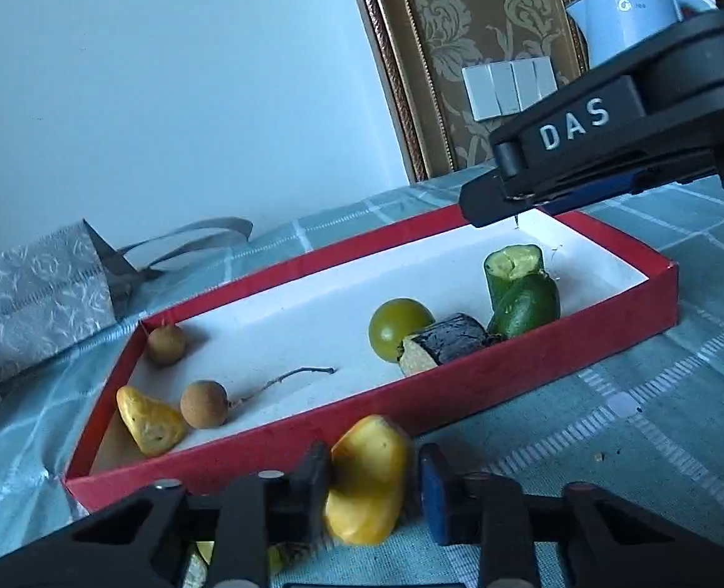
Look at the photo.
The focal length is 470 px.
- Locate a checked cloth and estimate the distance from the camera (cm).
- (662, 426), 15 cm
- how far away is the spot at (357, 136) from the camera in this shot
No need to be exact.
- 74 cm
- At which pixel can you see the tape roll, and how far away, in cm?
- The camera can't see the tape roll from here.
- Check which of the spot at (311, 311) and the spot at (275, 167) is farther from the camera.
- the spot at (275, 167)
